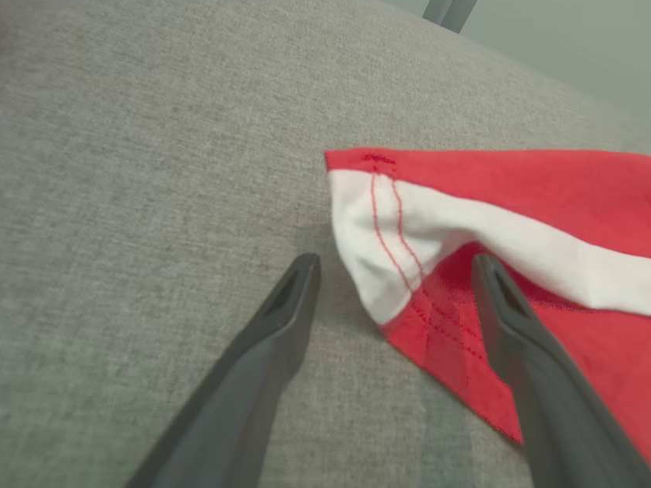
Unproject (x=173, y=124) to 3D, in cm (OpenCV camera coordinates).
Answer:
(-4.7, -3.8, 12.8)

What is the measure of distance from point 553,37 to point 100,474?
28.89 inches

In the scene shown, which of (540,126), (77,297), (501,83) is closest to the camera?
(77,297)

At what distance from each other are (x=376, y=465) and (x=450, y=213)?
0.206 ft

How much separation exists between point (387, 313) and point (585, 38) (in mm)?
700

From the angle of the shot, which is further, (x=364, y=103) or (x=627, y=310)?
(x=364, y=103)

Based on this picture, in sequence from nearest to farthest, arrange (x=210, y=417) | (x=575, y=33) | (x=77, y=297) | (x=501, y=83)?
(x=210, y=417), (x=77, y=297), (x=501, y=83), (x=575, y=33)

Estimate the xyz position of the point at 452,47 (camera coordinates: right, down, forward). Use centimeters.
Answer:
(8.7, -13.5, 24.8)

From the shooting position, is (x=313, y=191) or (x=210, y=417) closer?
(x=210, y=417)

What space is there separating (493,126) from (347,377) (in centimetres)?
15.5

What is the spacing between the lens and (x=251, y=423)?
2.66 inches

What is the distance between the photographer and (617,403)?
0.10 meters

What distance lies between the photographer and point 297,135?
0.14 m

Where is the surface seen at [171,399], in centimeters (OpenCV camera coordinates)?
(-3.2, 3.3, 8.6)

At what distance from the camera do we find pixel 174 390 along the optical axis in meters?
0.09

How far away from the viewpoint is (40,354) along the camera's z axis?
85 mm

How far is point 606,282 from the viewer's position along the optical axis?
114 millimetres

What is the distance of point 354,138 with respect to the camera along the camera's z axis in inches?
5.88

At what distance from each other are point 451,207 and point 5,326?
0.10 metres

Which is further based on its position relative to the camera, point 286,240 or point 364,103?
point 364,103

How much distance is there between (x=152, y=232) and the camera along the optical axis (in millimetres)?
105

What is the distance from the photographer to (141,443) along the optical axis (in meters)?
0.08
